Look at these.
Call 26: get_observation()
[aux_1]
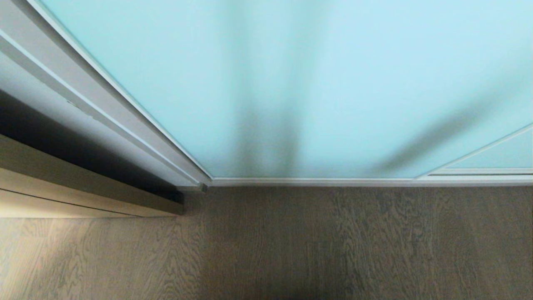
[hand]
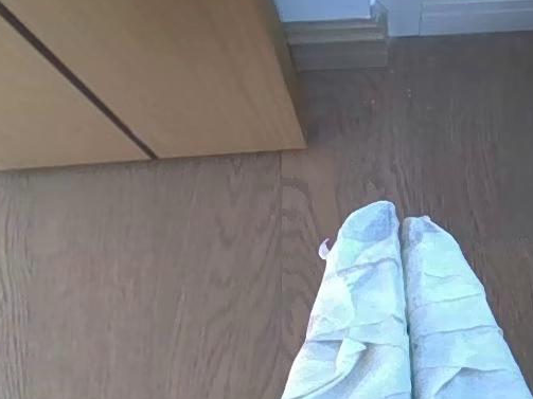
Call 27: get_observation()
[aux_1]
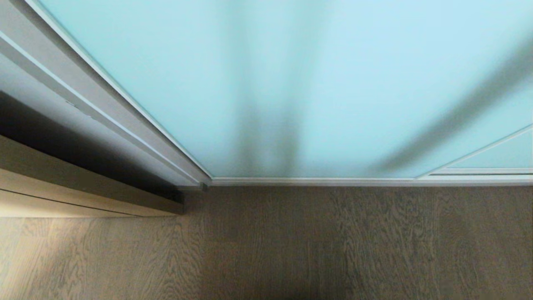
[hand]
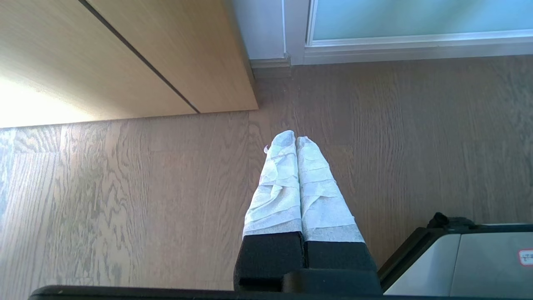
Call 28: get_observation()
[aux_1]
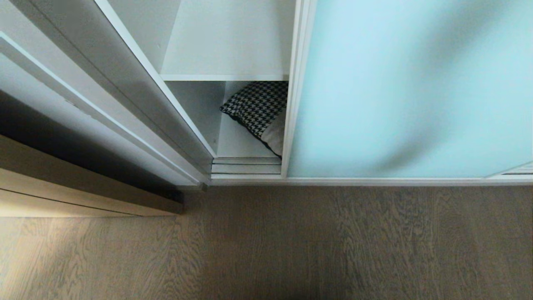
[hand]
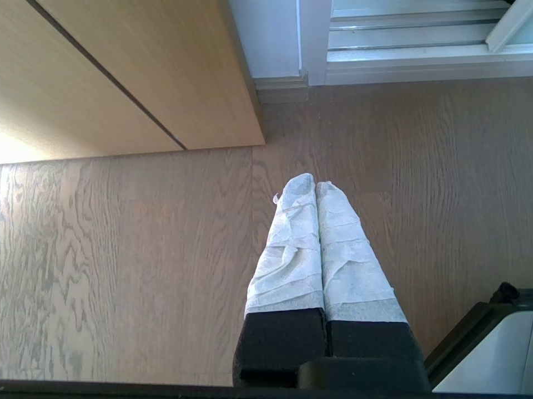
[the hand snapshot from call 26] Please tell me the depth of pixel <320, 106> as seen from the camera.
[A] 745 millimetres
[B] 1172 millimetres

[A] 745 millimetres

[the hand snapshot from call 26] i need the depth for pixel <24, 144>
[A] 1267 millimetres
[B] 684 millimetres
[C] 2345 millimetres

[B] 684 millimetres

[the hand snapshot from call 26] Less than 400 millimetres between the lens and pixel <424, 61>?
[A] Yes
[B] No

[B] No

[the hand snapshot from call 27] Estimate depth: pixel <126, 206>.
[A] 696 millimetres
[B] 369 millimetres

[A] 696 millimetres

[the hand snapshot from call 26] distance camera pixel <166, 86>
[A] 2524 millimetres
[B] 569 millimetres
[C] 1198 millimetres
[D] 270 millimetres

[B] 569 millimetres

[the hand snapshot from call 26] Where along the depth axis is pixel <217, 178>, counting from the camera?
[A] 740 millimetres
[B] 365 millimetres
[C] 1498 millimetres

[A] 740 millimetres

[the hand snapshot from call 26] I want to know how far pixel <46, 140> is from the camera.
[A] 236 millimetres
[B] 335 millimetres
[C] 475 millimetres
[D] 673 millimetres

[D] 673 millimetres

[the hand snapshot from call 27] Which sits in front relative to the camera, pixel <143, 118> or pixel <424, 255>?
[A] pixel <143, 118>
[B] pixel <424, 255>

[B] pixel <424, 255>

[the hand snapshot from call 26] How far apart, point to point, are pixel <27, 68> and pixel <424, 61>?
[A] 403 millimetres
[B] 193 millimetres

[A] 403 millimetres

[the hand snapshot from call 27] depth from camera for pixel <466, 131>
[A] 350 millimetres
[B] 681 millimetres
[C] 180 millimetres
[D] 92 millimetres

[B] 681 millimetres

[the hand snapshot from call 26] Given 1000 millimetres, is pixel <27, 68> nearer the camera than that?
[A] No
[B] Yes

[B] Yes

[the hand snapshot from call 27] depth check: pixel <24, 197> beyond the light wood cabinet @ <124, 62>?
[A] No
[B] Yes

[B] Yes

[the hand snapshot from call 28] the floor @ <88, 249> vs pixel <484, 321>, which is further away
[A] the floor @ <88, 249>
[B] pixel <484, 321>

[A] the floor @ <88, 249>

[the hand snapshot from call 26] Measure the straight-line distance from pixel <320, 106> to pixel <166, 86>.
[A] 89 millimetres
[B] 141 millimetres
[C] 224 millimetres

[C] 224 millimetres

